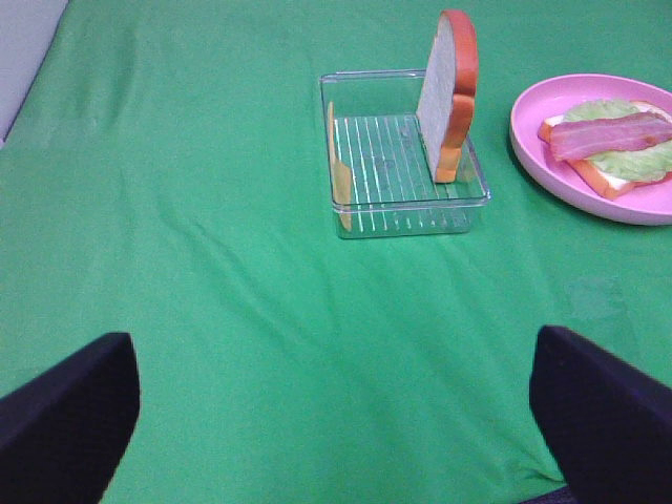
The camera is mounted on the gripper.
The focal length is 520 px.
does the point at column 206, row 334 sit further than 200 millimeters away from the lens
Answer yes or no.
yes
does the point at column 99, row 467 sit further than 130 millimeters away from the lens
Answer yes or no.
no
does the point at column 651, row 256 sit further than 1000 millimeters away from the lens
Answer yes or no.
no
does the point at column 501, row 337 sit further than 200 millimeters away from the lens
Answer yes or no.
yes
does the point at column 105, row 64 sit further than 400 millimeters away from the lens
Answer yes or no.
yes
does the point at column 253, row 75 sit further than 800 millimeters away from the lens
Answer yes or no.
no
